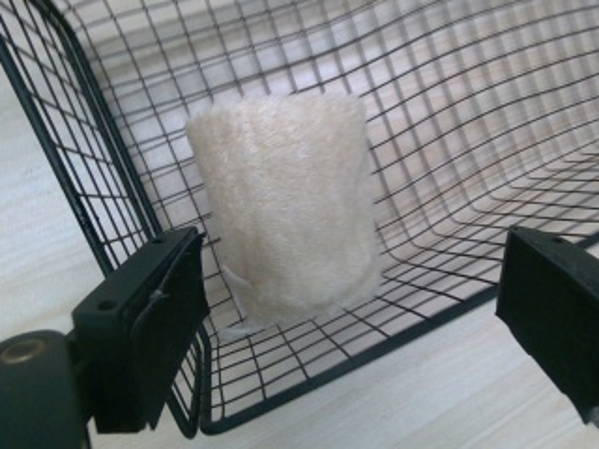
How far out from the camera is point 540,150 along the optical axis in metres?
0.23

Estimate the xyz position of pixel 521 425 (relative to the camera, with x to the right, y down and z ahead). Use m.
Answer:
(0.128, 0.116, 0.229)

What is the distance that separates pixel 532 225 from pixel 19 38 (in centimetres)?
26.5

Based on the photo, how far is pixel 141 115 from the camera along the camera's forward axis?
0.18m

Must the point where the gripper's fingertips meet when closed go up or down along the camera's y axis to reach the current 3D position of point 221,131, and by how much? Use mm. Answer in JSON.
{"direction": "up", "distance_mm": 37}

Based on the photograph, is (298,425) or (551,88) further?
(551,88)

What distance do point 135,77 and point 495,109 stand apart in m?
0.18

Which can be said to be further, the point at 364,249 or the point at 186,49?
the point at 186,49

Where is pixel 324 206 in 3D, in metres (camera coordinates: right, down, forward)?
(0.008, -0.006, 0.133)

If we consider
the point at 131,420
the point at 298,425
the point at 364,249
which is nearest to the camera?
the point at 131,420

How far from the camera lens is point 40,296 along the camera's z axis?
174 millimetres

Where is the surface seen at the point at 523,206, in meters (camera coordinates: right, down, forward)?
(0.126, -0.010, 0.224)

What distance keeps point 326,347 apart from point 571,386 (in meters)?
0.14

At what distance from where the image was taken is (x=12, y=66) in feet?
0.32

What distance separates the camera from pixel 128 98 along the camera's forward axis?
177 mm

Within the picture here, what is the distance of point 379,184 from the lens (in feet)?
0.67

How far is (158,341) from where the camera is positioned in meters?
0.07

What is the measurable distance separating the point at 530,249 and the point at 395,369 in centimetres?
14.4

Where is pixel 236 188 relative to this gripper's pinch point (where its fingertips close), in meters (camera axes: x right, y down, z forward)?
(-0.033, -0.019, 0.019)

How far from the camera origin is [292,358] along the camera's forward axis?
0.650 ft

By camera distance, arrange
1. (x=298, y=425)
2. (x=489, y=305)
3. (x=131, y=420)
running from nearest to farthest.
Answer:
(x=131, y=420)
(x=298, y=425)
(x=489, y=305)

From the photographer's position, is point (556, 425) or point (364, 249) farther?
point (556, 425)

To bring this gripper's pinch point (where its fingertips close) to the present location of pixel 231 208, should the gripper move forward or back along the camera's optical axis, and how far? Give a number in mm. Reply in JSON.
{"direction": "forward", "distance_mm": 21}

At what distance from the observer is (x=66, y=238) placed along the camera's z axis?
17.5 cm

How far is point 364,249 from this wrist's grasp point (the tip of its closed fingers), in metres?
0.03

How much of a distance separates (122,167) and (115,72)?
0.04 metres

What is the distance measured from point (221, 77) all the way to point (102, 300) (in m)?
0.14
